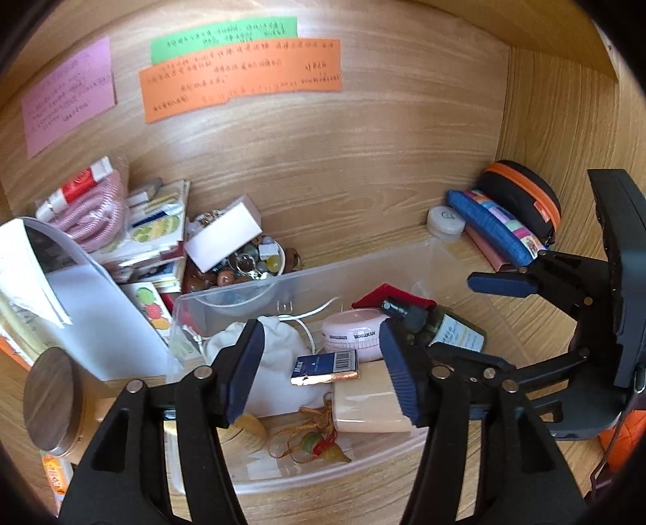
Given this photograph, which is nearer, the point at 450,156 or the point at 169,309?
the point at 169,309

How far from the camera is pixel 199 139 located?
211 mm

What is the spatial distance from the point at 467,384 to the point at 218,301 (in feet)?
0.668

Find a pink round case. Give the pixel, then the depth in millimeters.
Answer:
[351, 335], 181 millimeters

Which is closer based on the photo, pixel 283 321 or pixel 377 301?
pixel 377 301

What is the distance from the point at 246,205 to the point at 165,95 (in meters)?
0.148

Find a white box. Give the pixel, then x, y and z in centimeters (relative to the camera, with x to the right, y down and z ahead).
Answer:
[224, 236], at (-8.9, -2.2, 21.2)

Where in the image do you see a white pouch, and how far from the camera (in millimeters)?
(279, 355), 186 millimeters

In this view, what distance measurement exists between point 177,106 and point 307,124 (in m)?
0.141

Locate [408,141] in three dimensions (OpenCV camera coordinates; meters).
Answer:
(0.117, -0.162, 0.295)

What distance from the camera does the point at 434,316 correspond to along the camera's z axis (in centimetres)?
17.8

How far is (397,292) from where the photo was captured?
186 millimetres

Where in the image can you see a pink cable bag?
[96,210]

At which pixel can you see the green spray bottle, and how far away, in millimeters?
(448, 329), 166 millimeters

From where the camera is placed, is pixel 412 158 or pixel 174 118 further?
pixel 412 158

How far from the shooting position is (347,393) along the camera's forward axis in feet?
0.491

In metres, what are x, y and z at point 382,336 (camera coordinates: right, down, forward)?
(0.029, 0.036, 0.114)

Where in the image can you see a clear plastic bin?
(258, 289)

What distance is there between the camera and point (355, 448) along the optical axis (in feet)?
0.530

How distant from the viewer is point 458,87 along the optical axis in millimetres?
254

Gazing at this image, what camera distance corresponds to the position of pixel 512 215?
29.7 centimetres

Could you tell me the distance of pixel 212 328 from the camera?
0.219m

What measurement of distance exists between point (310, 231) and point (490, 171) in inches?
12.50
